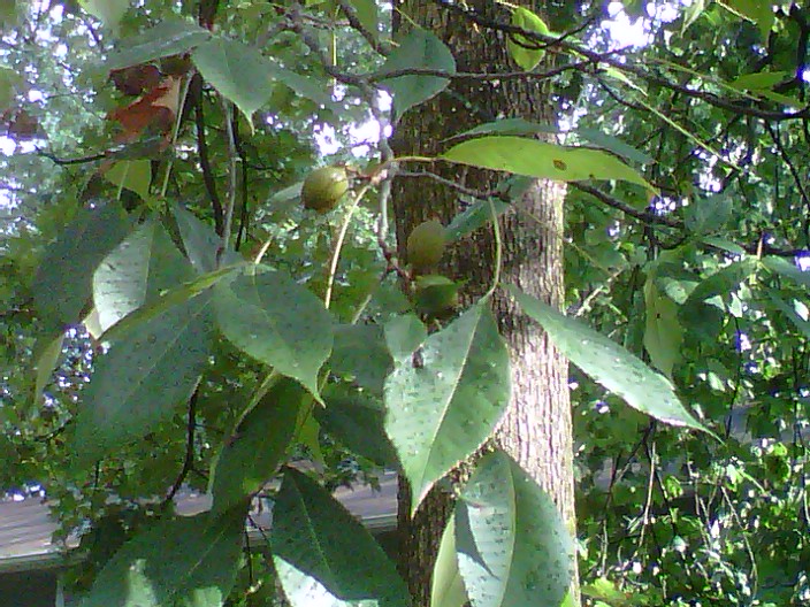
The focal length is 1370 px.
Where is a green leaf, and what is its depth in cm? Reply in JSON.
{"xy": [541, 159], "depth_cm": 80.4}
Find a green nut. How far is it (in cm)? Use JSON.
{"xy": [426, 245], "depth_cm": 90.0}
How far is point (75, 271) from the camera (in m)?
0.99
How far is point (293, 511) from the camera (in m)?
0.84
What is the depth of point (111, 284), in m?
0.91
